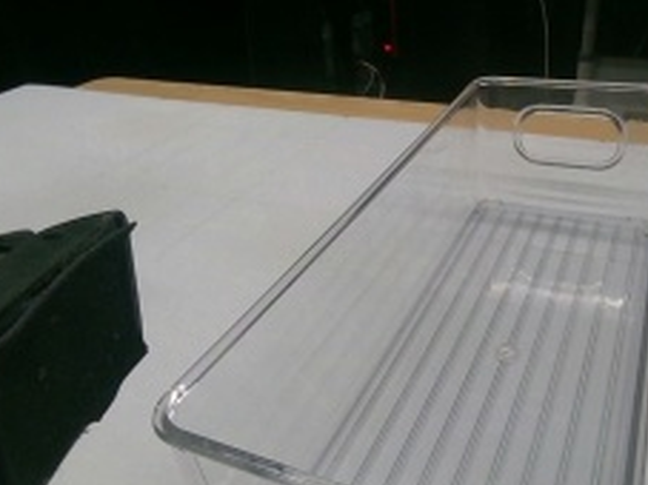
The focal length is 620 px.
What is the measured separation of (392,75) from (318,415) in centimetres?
203.1

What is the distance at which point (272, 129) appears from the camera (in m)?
0.496

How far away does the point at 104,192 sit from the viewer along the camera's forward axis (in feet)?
1.393

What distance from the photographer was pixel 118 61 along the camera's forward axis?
160.2 centimetres

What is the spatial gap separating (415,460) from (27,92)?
1.963 feet

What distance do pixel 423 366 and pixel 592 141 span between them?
156 mm

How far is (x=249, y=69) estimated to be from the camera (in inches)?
62.73

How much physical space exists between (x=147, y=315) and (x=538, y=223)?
20.4 cm

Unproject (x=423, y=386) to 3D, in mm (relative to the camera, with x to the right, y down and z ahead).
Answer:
(39, 55, 237)

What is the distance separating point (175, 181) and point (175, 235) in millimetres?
78

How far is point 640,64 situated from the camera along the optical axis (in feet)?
5.066

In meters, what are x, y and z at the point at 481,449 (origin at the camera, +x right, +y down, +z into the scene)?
(0.054, 0.071, 0.210)

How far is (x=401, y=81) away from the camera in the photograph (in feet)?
6.947

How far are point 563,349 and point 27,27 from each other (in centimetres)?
150.3

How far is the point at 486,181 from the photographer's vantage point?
0.347 metres

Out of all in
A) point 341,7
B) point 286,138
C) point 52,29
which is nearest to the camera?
point 286,138

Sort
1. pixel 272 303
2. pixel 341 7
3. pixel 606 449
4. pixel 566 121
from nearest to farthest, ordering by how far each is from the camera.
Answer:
pixel 272 303
pixel 606 449
pixel 566 121
pixel 341 7

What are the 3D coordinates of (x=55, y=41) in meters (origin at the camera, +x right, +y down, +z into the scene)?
(-0.625, -0.473, 1.491)

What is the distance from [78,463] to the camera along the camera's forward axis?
22.9cm

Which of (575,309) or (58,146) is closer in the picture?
(575,309)

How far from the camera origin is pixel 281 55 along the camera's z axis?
5.413 feet

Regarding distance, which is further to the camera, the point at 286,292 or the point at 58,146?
the point at 58,146

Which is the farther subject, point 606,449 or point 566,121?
point 566,121
